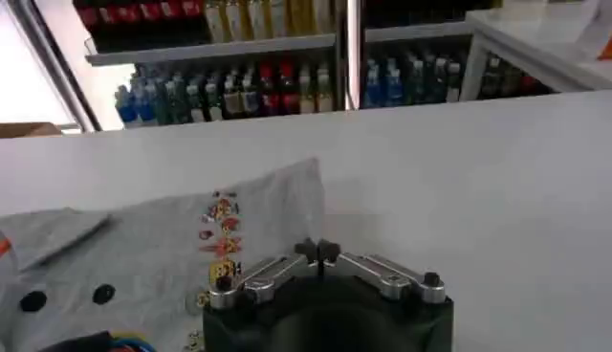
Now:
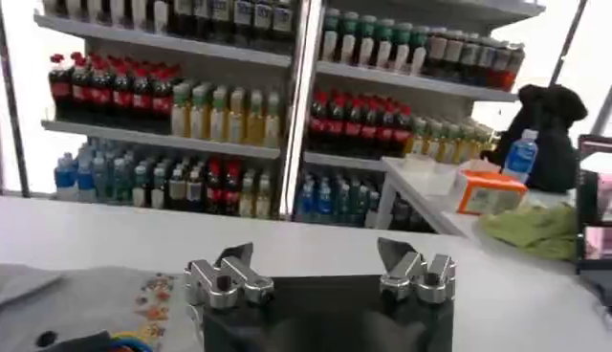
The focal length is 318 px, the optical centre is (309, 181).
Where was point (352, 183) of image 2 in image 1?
[425, 58]
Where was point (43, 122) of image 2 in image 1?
[87, 58]
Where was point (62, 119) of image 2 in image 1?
[103, 50]
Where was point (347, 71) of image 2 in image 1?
out of view
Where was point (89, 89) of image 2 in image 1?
[115, 8]
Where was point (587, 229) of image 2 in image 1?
out of view
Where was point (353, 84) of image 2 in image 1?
out of view
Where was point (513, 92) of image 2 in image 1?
out of view
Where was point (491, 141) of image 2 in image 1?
out of view
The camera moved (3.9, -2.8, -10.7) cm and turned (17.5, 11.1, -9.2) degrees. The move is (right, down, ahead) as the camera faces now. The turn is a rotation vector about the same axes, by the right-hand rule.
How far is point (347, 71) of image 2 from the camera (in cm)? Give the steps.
In image 1: out of view, so can't triangulate
Depth by eye ≈ 120.9 cm
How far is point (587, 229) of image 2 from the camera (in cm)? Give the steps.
In image 1: out of view, so can't triangulate
Depth by eye ≈ 56.3 cm
